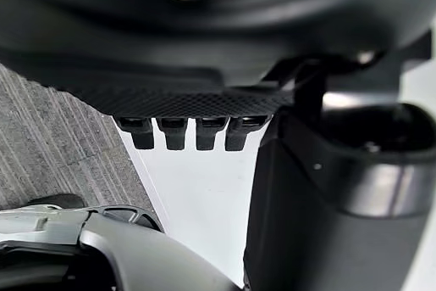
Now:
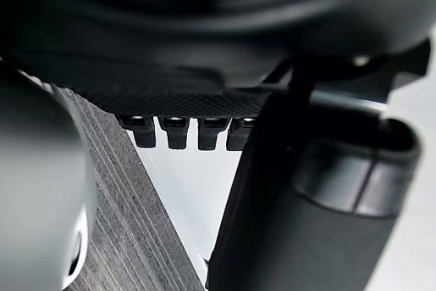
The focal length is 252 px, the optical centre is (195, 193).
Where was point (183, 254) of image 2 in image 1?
out of view
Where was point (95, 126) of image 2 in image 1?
[115, 180]
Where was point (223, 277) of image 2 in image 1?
on the gripper
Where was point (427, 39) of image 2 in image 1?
on the gripper
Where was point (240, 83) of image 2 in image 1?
on the gripper
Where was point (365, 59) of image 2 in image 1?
on the gripper
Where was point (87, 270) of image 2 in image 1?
out of view
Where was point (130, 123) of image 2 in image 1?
on the gripper
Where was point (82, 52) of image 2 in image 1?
on the gripper
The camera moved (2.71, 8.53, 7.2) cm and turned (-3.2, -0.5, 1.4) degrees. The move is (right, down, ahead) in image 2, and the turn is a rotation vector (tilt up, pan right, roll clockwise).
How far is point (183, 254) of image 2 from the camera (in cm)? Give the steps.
In image 1: out of view, so can't triangulate
Depth by eye ≈ 66.8 cm
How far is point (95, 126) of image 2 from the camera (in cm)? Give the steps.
In image 1: (115, 180)
Lens distortion: small
With the camera's turn undone = (115, 180) rotated by (3.2, 0.5, -1.4) degrees = (117, 168)
Parallax in y = 168 - 126 = 42 px
Pixels from centre = 168 - 193 = -25 px
Depth = (focal length · move down - pixels from centre · move ahead) / parallax = (252 · 8.53 - (-25) · 7.2) / 42 = (2149.56 - (-180)) / 42 = 2329.56 / 42 = 55.5 cm
